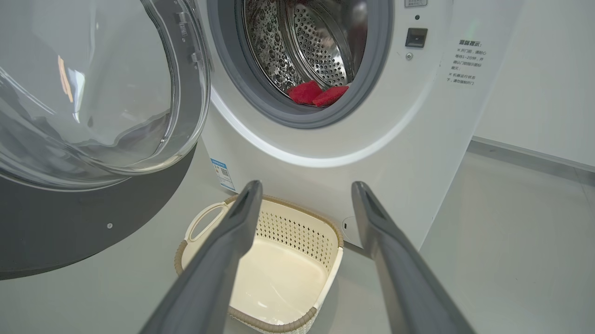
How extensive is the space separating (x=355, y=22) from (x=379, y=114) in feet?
1.14

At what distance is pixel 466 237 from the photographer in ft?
1.84

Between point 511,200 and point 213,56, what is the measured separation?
2.892 feet

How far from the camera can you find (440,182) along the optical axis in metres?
0.33

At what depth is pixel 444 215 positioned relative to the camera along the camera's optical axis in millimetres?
617

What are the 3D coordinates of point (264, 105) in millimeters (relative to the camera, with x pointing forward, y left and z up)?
(455, 64, 122)

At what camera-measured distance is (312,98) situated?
460 mm

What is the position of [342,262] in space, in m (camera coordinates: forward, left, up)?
(0.525, -0.106, -0.223)

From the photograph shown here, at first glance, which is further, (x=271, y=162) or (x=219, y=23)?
(x=271, y=162)

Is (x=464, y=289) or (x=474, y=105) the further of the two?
(x=464, y=289)

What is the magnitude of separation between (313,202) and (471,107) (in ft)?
1.10

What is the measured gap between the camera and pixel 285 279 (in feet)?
1.62

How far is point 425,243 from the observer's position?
55.3 cm

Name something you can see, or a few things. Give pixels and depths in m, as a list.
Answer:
- steel drum (320, 56): 0.673 m
- square code (222, 172): 0.652 m

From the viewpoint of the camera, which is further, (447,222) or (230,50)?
(447,222)

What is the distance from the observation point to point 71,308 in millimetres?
463

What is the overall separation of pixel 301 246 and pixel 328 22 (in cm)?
58.8

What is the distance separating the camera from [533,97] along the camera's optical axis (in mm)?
635
